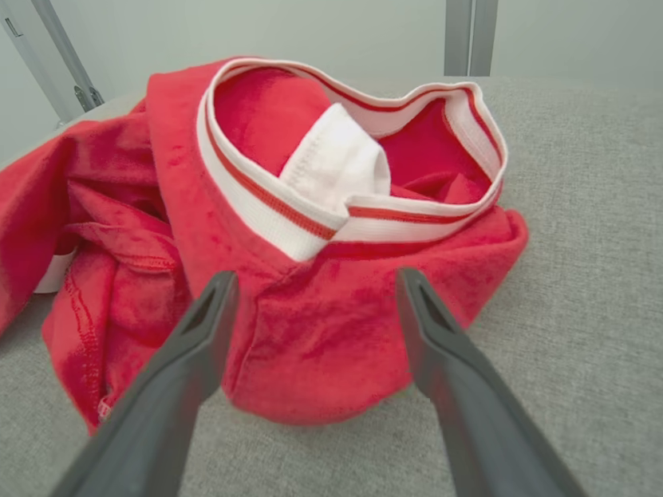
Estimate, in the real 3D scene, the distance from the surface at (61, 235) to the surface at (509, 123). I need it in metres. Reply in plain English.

I get 0.285 meters.

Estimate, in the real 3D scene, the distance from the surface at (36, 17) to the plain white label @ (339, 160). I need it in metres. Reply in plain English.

I get 1.233 meters.

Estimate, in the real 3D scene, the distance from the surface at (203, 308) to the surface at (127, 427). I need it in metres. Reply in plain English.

I get 0.035 meters.

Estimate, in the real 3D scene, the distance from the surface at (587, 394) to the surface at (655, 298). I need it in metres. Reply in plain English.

I get 0.055 meters.

